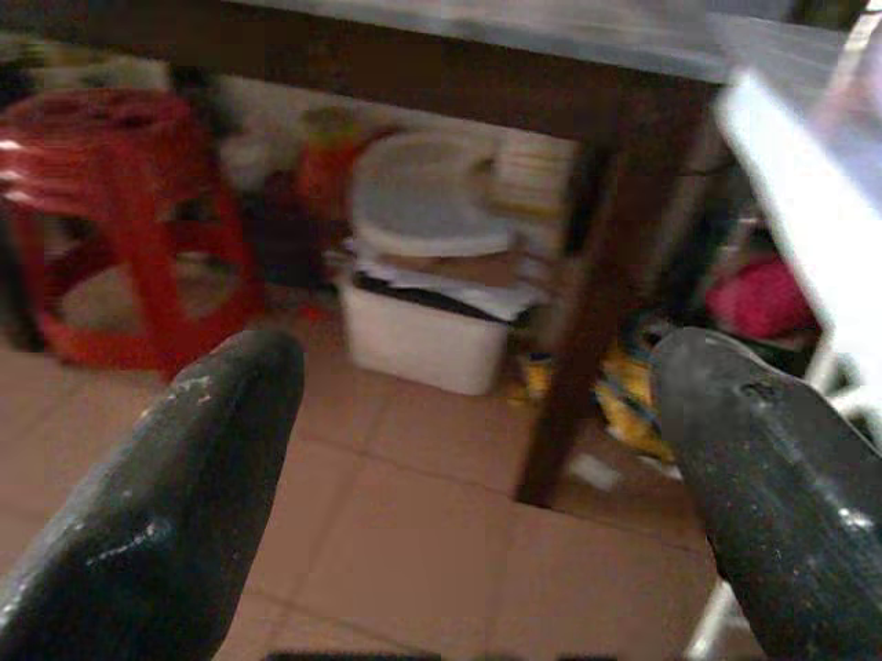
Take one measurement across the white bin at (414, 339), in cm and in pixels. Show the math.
Physical size ≈ 28.8 cm
Edges: (345, 319), (497, 364)
Size in pixels = √((497 − 345)² + (364 − 319)²) = 159 px
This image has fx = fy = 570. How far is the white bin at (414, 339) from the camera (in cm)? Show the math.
Distance = focal length × physical size / size in pixels = 570 × 28.8 / 159 = 103.2 cm
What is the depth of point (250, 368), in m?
0.077
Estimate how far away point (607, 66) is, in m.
0.491
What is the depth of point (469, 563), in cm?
83.5
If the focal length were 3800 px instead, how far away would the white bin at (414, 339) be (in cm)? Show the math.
Distance = focal length × physical size / size in pixels = 3800 × 28.8 / 159 = 688.3 cm
